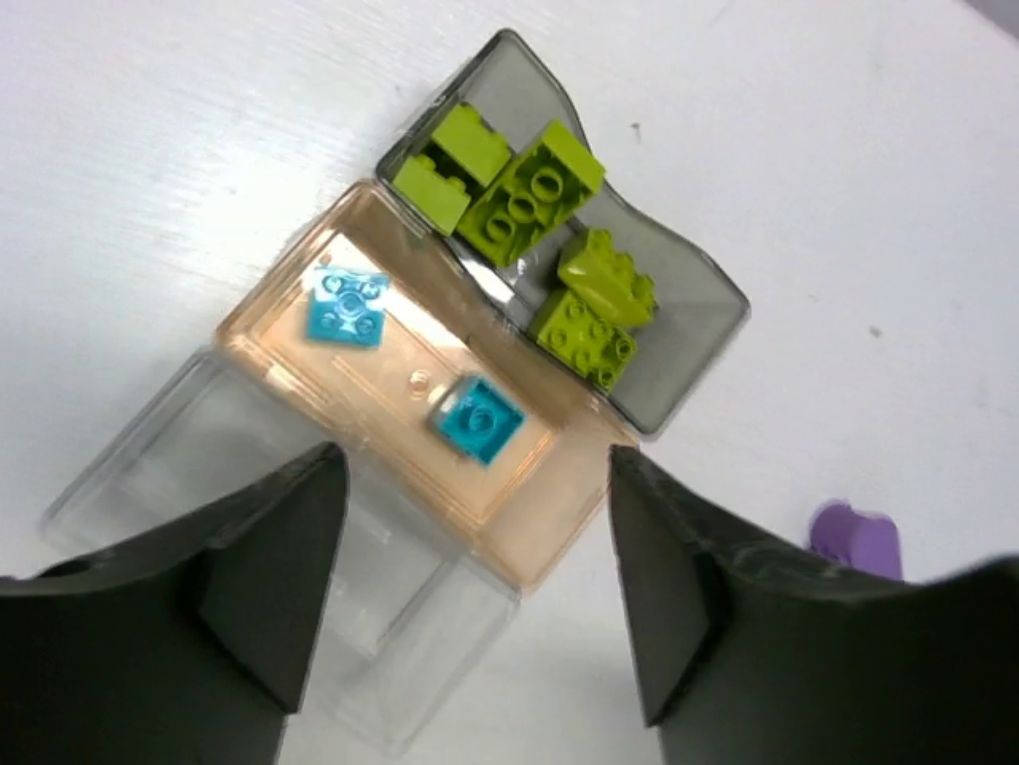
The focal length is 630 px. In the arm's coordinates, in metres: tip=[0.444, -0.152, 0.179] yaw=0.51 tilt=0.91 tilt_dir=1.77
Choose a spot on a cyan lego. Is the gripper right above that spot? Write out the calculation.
Cyan lego: at (475, 418)
Going straight down, the gripper lands at: (365, 411)
Gap right in the image ≈ 0.048 m
Gap up in the image ≈ -0.003 m
Image right, in the arm's axes = (cos(yaw), sin(yaw)) = (cos(0.51), sin(0.51)) = (0.873, 0.488)
Image up, in the arm's axes = (-sin(yaw), cos(yaw)) = (-0.488, 0.873)
Move = gap right * image right + gap up * image up = 0.048 * (0.873, 0.488) + (-0.003) * (-0.488, 0.873) = (0.043, 0.021) m
Target = tip + move = (0.444, -0.152) + (0.043, 0.021) = (0.487, -0.131) m
Distance to move = sqrt(0.043^2 + 0.021^2) = 0.048 m
Lined up (within 0.02 m)? 0.048 >= 0.02, so no
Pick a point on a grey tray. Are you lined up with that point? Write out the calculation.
Grey tray: at (507, 83)
Going straight down, the gripper lands at: (365, 411)
Gap right in the image ≈ 0.048 m
Gap up in the image ≈ 0.137 m
Image right, in the arm's axes = (cos(yaw), sin(yaw)) = (cos(0.51), sin(0.51)) = (0.873, 0.488)
Image up, in the arm's axes = (-sin(yaw), cos(yaw)) = (-0.488, 0.873)
Move = gap right * image right + gap up * image up = 0.048 * (0.873, 0.488) + 0.137 * (-0.488, 0.873) = (-0.025, 0.143) m
Target = tip + move = (0.444, -0.152) + (-0.025, 0.143) = (0.419, -0.009) m
Distance to move = sqrt((-0.025)^2 + 0.143^2) = 0.145 m
Lined up (within 0.02 m)? 0.145 >= 0.02, so no
